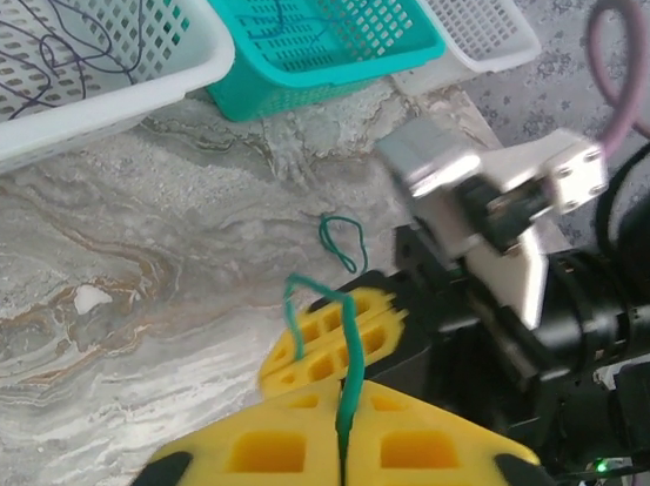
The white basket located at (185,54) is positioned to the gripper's left.
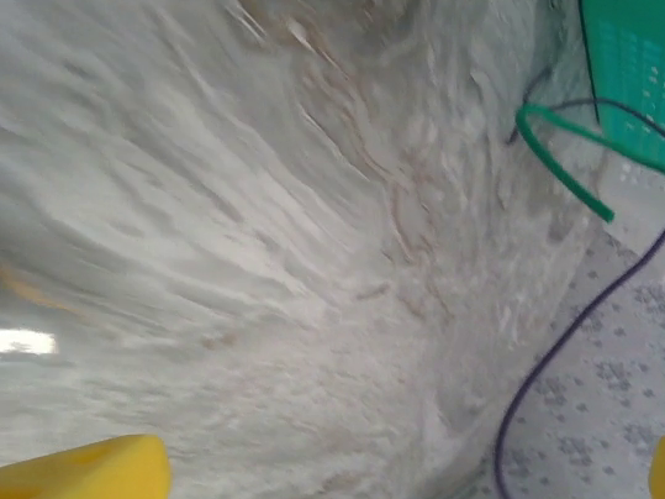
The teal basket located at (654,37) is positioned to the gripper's right.
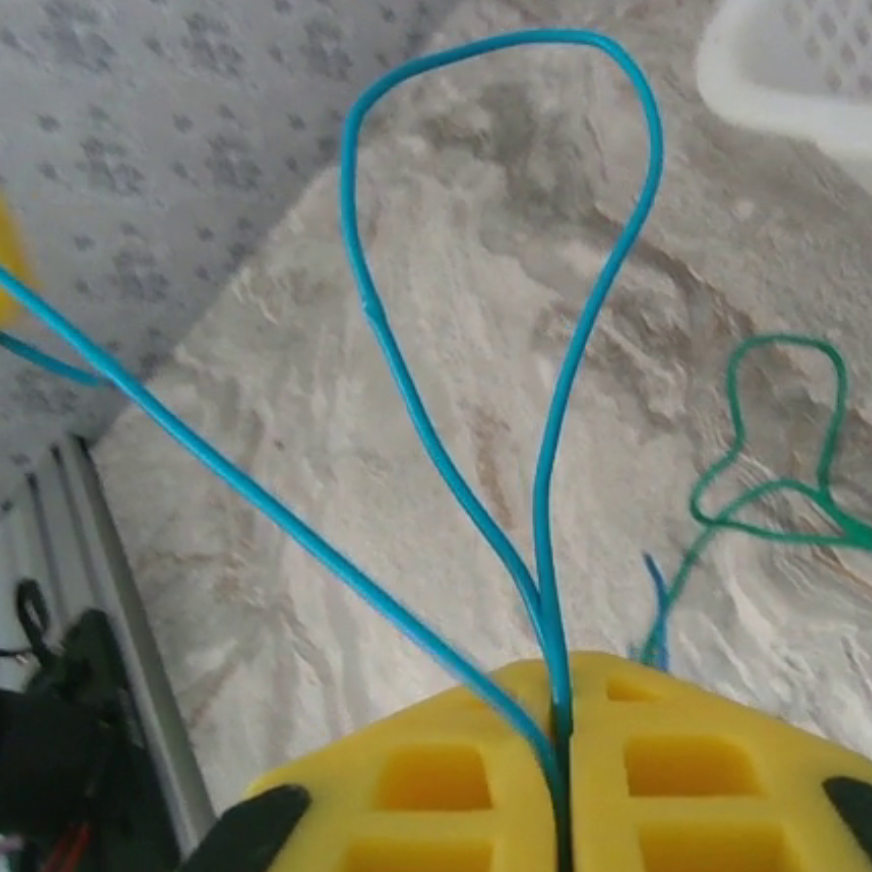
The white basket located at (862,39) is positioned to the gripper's right.
